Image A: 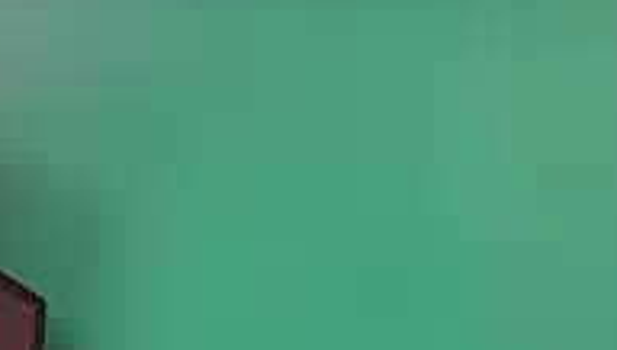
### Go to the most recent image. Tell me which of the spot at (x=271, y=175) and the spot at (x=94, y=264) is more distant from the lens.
The spot at (x=271, y=175).

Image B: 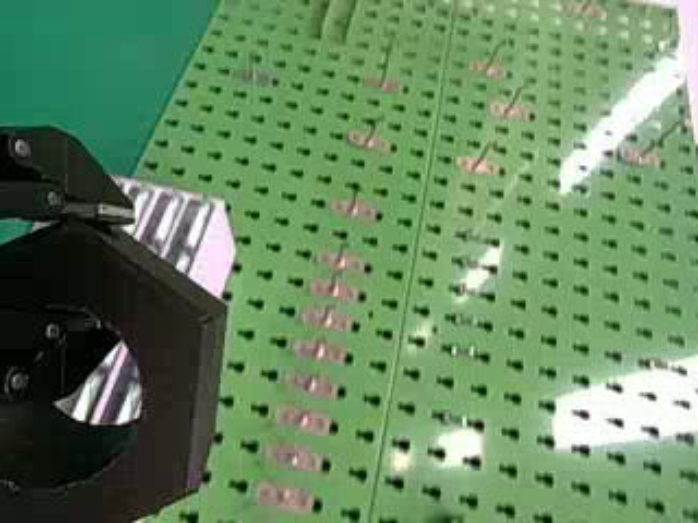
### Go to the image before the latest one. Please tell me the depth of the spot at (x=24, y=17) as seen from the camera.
The depth is 0.200 meters.

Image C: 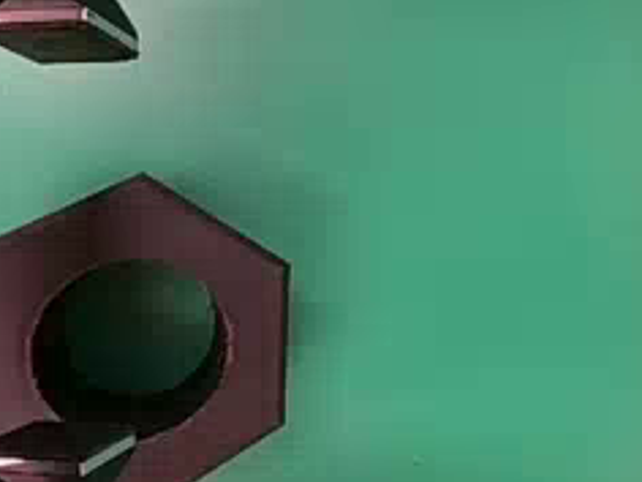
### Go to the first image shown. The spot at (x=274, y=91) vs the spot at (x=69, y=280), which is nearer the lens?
The spot at (x=69, y=280) is the nearer one.

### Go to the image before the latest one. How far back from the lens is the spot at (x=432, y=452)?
It's roughly 0.659 meters from the lens.

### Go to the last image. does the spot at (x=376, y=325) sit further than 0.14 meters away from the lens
Yes.

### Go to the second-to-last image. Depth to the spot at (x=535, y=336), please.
It's 0.733 meters away.

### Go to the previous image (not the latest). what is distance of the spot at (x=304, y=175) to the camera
Roughly 0.826 meters.

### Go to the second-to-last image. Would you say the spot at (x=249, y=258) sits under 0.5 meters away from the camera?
No.

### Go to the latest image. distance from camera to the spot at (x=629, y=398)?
Somewhere near 0.275 meters.

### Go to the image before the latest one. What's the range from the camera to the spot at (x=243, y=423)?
Roughly 0.634 meters.

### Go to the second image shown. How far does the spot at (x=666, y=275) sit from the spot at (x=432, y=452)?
0.497 meters or so.

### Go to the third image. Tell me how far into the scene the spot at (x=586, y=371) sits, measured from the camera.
The spot at (x=586, y=371) sits about 0.269 meters away.

